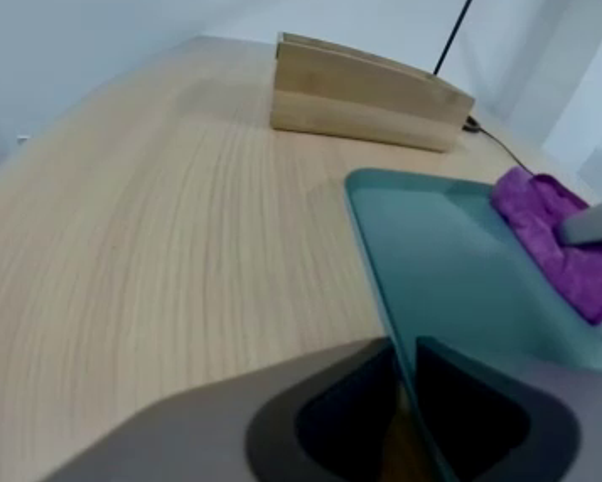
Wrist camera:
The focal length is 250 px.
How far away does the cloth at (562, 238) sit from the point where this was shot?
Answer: Close to 138 millimetres.
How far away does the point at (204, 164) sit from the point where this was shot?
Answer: Close to 184 millimetres.
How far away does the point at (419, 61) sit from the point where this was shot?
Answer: Close to 668 millimetres.
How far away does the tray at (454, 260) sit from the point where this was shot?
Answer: Close to 150 millimetres.
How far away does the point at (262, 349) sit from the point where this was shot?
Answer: Close to 106 millimetres.
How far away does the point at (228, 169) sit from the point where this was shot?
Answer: Close to 185 millimetres.
